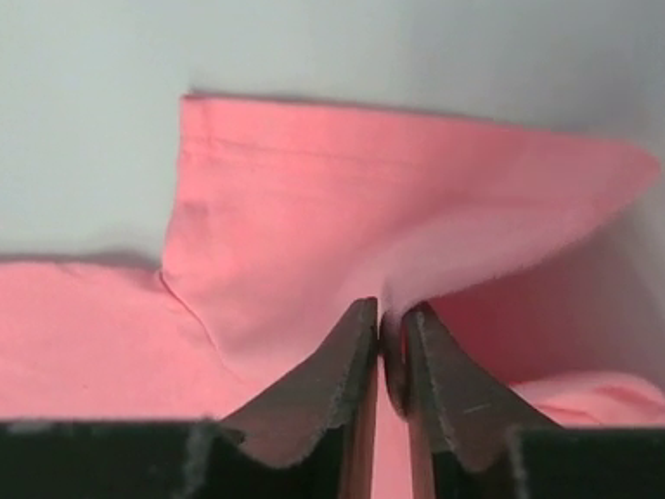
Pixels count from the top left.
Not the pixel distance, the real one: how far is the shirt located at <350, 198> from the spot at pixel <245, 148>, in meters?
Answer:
Approx. 0.045m.
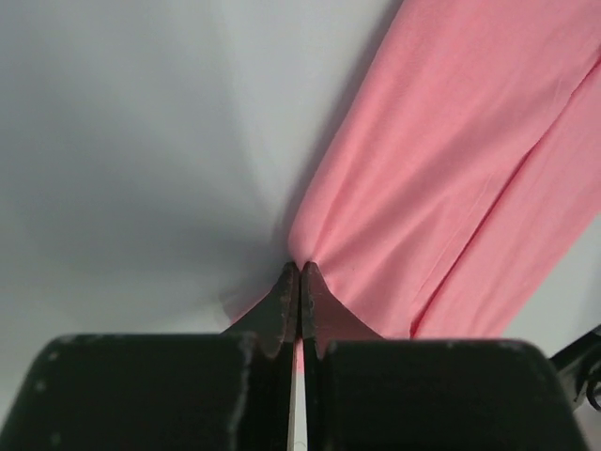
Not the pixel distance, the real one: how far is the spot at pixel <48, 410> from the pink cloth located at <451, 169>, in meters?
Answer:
Approx. 0.168m.
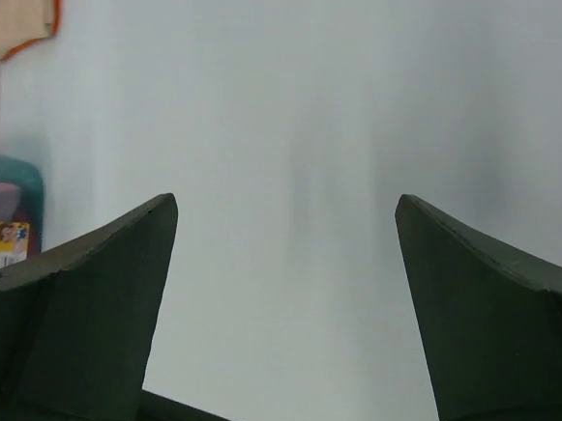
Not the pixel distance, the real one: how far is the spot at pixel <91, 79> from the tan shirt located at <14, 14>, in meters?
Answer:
Approx. 0.258m.
